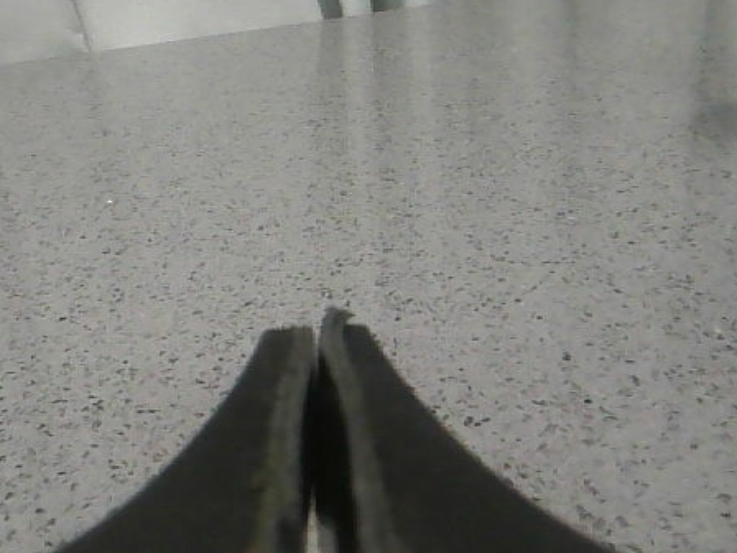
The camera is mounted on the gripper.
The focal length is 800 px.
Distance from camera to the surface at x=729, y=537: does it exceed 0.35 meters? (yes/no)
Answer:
No
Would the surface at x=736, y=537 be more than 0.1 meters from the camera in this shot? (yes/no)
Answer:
Yes
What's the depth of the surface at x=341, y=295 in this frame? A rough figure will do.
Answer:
0.29 meters
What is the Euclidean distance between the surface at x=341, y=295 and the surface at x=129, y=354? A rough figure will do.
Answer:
0.08 meters
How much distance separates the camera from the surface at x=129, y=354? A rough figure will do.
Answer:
0.27 meters
